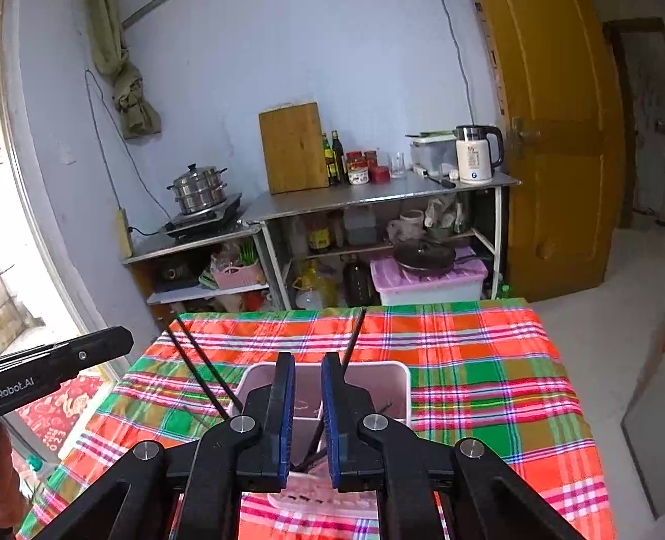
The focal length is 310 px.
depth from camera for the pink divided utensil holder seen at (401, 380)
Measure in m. 0.250 m
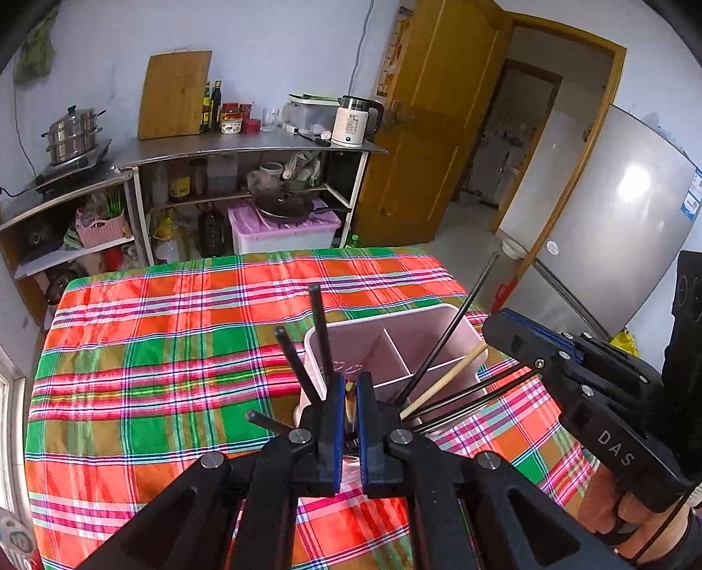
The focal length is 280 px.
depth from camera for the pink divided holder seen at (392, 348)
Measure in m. 0.228 m
